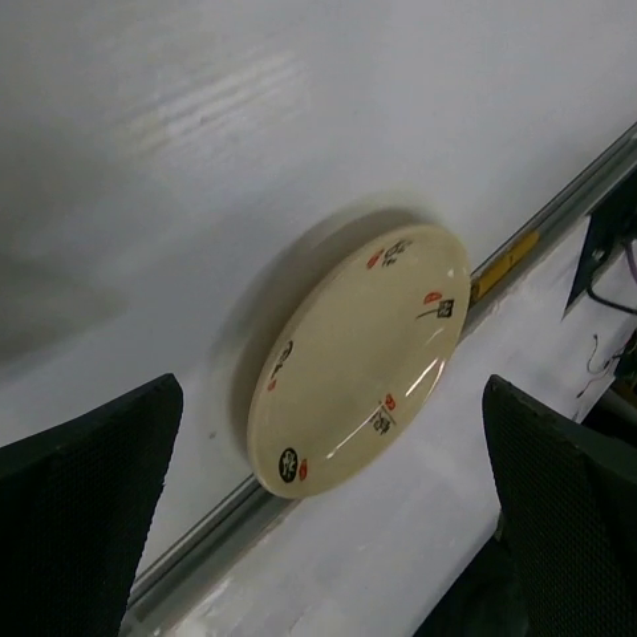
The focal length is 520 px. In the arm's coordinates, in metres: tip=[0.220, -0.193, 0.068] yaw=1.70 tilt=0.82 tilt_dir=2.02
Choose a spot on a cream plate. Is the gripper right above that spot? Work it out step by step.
Cream plate: at (356, 360)
Going straight down, the gripper lands at: (211, 297)
Error right in the image ~ 0.075 m
Error up in the image ~ -0.075 m
Image right, in the arm's axes = (cos(yaw), sin(yaw)) = (cos(1.70), sin(1.70)) = (-0.129, 0.992)
Image up, in the arm's axes = (-sin(yaw), cos(yaw)) = (-0.992, -0.129)
Move = error right * image right + error up * image up = 0.075 * (-0.129, 0.992) + (-0.075) * (-0.992, -0.129) = (0.065, 0.084) m
New position = tip + move = (0.220, -0.193) + (0.065, 0.084) = (0.285, -0.109) m
Length of the move = sqrt(0.065**2 + 0.084**2) = 0.106 m
Lined up (within 0.02 m)? 0.106 >= 0.02, so no
